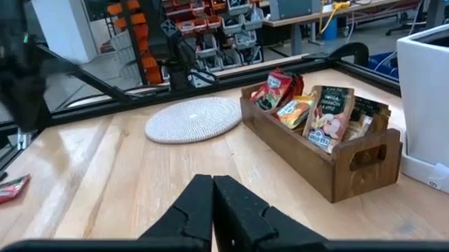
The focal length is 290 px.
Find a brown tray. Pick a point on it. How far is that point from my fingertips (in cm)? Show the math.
Where the fingertips would meet: at (210, 180), depth ≈ 10.9 cm
Brown tray: at (340, 176), depth ≈ 28.4 cm
Ahead = object depth - fingertip depth = 28.4 - 10.9 = 17.5 cm
Right of the fingertips ≈ 14.8 cm
Down from the fingertips ≈ 2.6 cm
Distance = √(ahead² + right² + down²) = √(17.5² + 14.8² + 2.6²) = 23.1 cm
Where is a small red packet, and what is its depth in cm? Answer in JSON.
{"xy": [3, 192], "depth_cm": 44.1}
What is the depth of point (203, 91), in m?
0.705
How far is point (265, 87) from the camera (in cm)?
44.9
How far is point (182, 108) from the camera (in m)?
0.631
